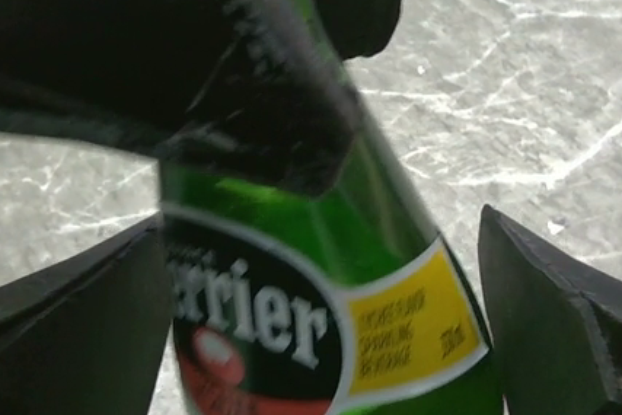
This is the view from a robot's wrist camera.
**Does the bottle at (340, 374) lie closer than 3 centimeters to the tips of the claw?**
No.

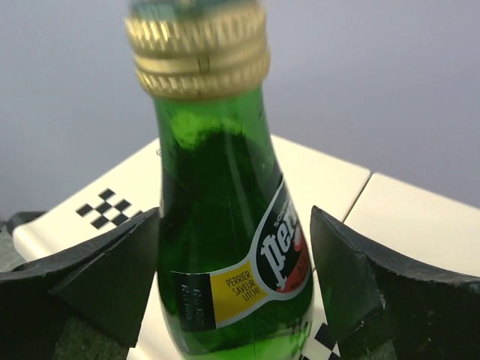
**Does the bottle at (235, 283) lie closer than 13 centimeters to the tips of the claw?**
Yes.

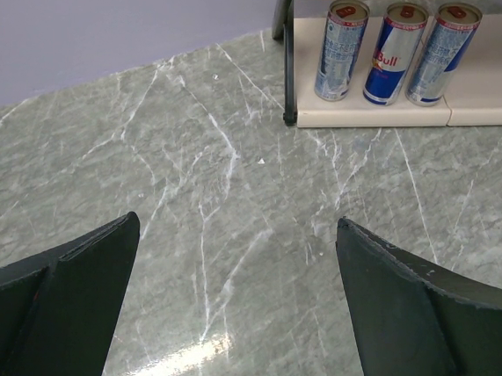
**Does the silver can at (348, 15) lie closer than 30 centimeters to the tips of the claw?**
No.

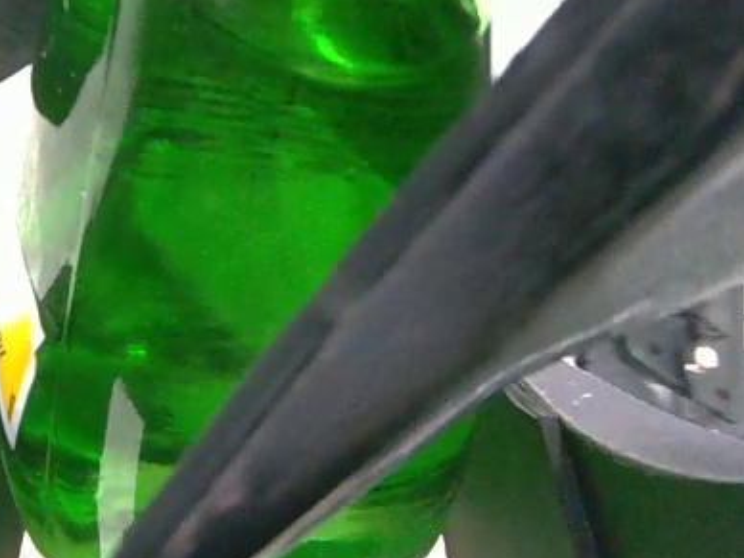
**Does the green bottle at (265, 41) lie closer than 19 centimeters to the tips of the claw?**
Yes.

